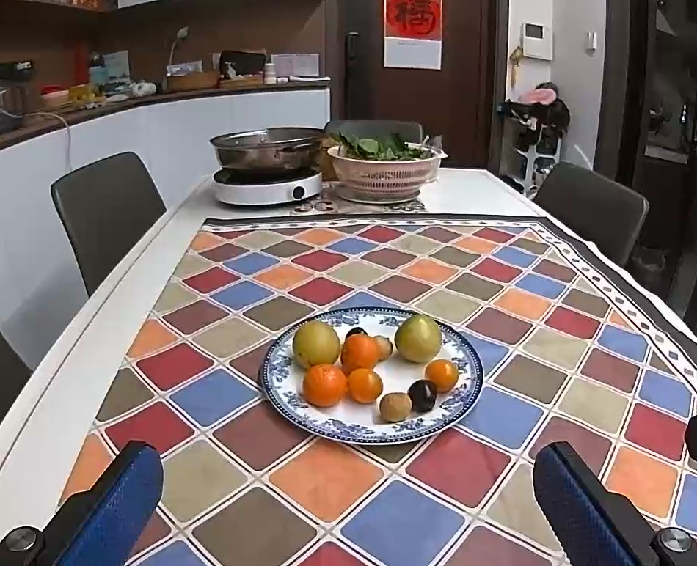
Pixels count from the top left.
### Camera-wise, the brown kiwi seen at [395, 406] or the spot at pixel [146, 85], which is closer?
the brown kiwi seen at [395, 406]

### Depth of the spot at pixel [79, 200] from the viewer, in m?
0.846 m

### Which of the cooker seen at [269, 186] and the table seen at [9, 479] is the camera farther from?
the cooker

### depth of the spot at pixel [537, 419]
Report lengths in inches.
15.1 in

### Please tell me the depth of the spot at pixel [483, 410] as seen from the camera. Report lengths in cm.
39.8 cm

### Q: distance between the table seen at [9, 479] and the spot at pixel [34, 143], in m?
1.140 m

